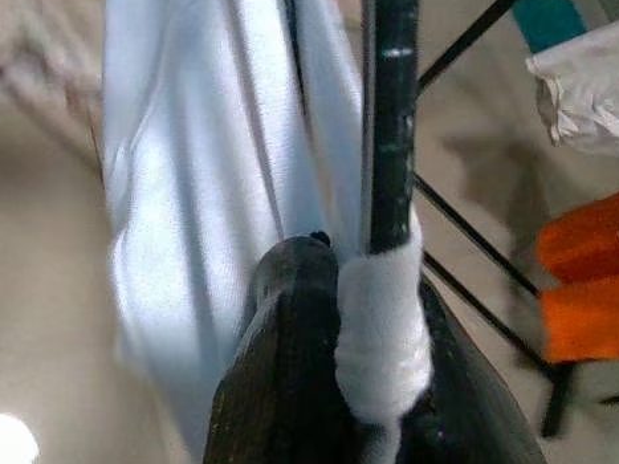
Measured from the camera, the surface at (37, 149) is 33.9 in away.
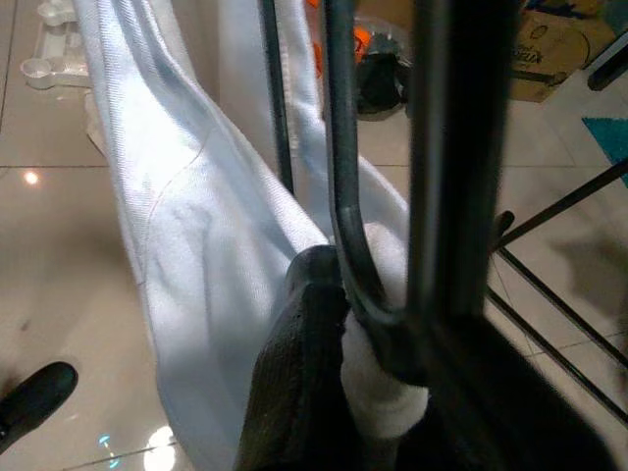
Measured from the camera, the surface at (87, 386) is 25.8 in away.
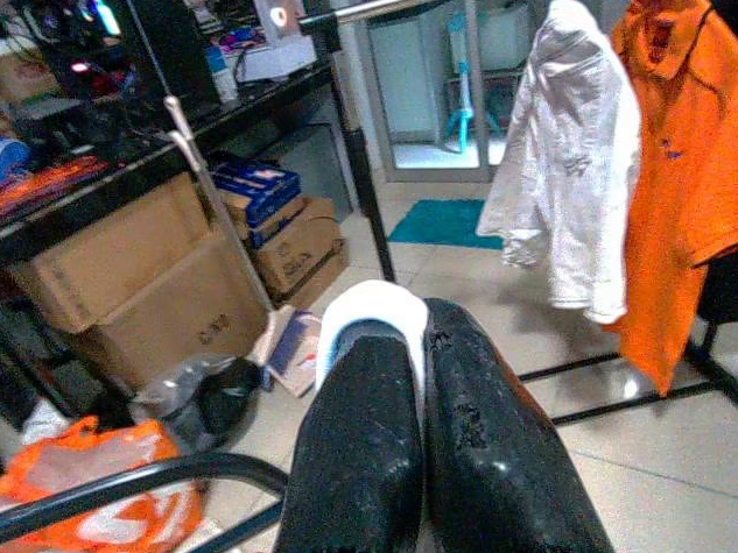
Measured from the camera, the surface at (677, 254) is 27.8 in away.
